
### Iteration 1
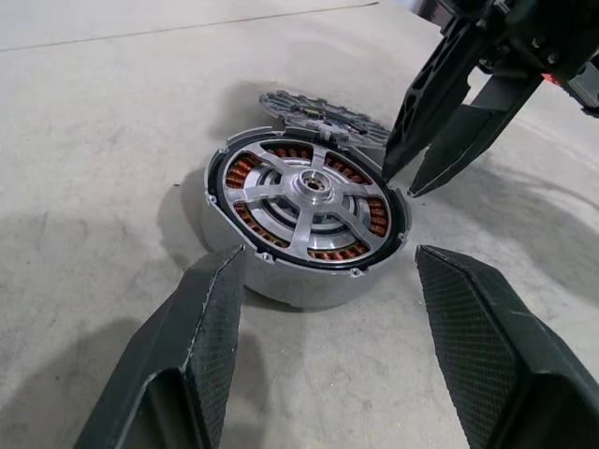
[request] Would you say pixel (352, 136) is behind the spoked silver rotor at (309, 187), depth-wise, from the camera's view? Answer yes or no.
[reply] yes
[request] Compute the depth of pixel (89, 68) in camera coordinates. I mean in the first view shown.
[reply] approx. 235 mm

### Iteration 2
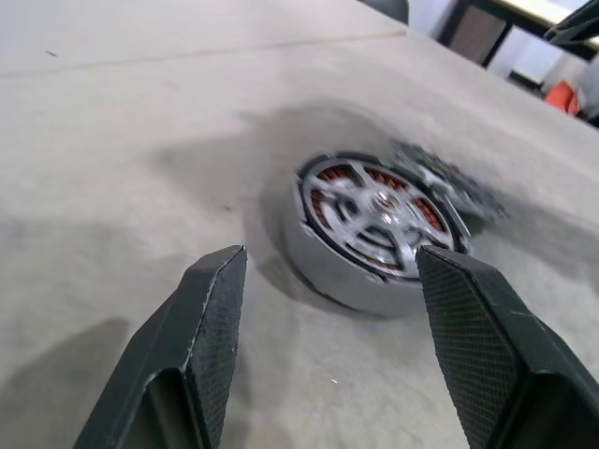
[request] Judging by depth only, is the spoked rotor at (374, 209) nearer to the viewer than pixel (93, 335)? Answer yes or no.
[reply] no
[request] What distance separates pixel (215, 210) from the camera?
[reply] approx. 180 mm
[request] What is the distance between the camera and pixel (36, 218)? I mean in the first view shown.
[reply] approx. 148 mm
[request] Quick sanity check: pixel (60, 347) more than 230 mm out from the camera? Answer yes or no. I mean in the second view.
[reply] no
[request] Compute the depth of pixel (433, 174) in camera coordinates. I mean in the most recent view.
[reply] approx. 240 mm
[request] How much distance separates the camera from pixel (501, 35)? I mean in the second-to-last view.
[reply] approx. 148 mm
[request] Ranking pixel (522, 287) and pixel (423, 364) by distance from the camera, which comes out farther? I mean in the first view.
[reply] pixel (522, 287)
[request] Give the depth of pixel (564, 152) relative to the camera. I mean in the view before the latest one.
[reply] approx. 335 mm
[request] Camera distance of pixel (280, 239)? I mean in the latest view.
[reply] approx. 179 mm
